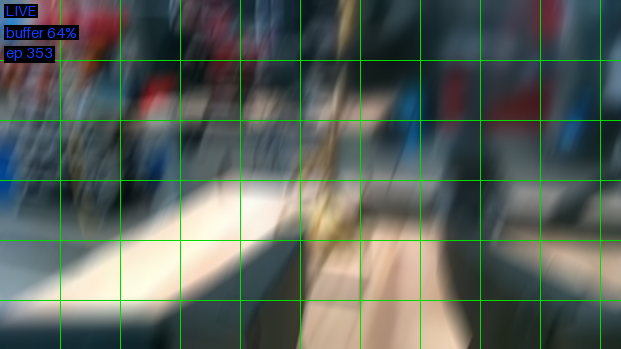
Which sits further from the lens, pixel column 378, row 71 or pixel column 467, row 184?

Pixel column 467, row 184

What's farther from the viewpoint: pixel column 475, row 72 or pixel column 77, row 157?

Pixel column 77, row 157

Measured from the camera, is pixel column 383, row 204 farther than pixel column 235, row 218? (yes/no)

Yes

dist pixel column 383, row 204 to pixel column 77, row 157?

Approx. 2.537 m

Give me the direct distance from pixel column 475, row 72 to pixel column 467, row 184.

Approx. 0.479 m

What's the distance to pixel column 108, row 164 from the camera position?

Approx. 2.840 m

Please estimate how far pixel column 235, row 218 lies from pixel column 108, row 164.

Approx. 2.746 m

